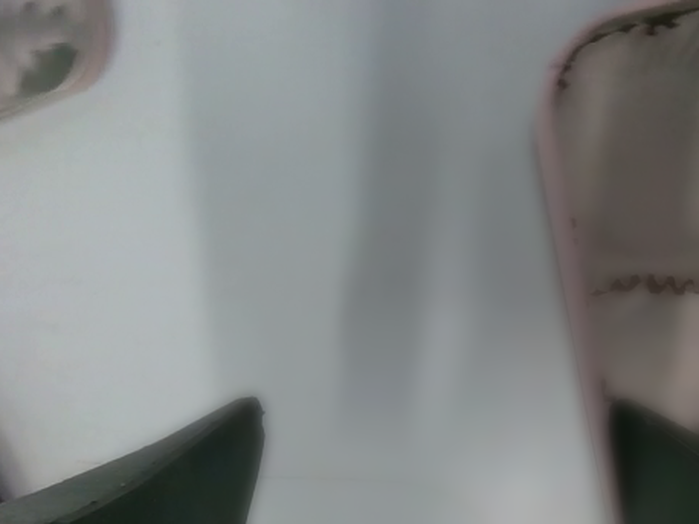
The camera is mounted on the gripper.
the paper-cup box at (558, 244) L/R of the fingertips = right
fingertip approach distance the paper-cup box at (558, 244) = 4.8 cm
